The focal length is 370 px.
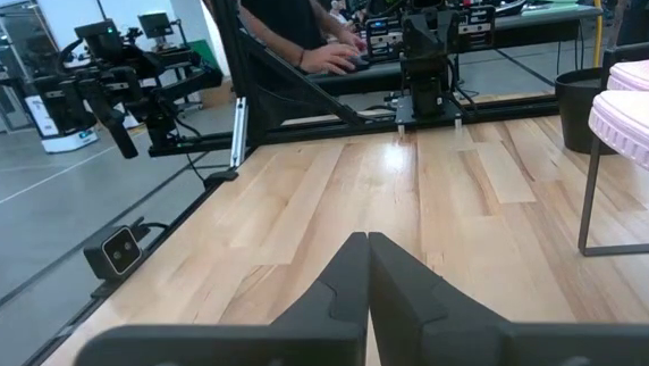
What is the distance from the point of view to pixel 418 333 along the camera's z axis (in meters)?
0.062

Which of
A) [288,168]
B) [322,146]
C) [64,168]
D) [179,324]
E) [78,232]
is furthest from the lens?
[64,168]

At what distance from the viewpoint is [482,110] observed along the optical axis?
70.9cm

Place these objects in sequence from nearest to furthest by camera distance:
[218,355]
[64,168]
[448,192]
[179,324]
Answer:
1. [218,355]
2. [179,324]
3. [448,192]
4. [64,168]

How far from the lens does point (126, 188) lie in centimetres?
326.4

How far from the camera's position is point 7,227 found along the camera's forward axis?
2.913 meters

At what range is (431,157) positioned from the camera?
58.9 centimetres

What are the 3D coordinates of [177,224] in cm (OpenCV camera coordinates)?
(-21.2, 6.0, 53.7)

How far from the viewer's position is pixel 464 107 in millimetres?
730

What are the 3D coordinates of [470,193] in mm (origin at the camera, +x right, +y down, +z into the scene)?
(186, 14, 461)

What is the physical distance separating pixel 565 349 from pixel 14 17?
5.996 m

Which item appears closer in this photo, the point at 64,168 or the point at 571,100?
the point at 571,100

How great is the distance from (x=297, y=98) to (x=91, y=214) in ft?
8.938

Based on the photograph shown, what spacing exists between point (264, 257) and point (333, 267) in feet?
1.163

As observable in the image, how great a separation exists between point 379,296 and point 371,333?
0.224m

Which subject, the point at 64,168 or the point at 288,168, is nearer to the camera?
the point at 288,168

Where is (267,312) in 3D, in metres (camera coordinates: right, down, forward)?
(-0.052, 0.118, 0.340)

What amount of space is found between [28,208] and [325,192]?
371.1cm

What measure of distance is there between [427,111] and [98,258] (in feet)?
1.918

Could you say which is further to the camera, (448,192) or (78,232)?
(78,232)

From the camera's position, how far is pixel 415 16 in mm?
527

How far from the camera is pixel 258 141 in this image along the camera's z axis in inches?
32.03

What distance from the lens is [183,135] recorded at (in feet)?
3.149
